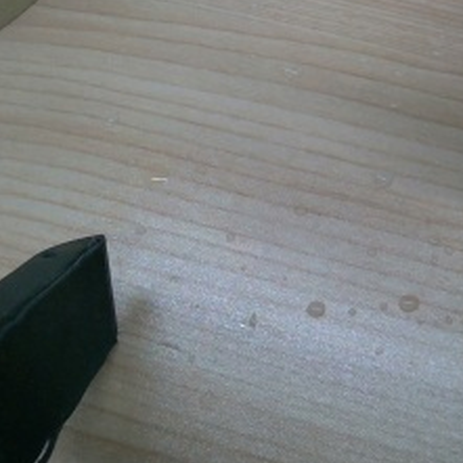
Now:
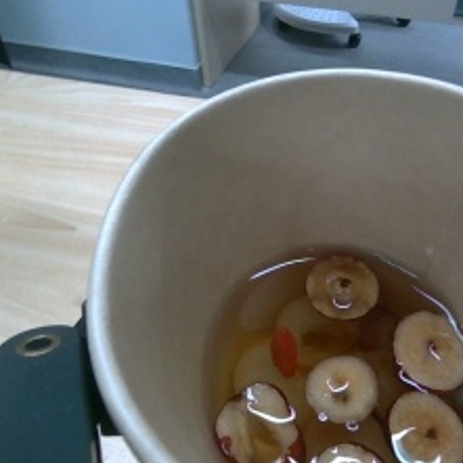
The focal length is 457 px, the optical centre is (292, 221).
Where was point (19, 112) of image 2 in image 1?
out of view
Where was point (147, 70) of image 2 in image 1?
out of view
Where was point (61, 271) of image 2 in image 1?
out of view
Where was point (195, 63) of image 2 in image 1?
out of view
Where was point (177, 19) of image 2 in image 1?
out of view
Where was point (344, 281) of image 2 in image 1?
out of view
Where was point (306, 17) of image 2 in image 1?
out of view
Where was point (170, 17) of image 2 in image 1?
out of view
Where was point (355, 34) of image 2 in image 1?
out of view
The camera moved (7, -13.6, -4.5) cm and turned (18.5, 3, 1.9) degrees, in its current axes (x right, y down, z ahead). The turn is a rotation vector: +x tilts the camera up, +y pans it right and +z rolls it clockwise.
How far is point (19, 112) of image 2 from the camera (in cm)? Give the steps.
Same point in image 1: out of view, so can't triangulate
Depth ≈ 41.8 cm
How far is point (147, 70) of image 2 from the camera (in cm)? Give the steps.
Same point in image 1: out of view, so can't triangulate
Depth ≈ 163.8 cm
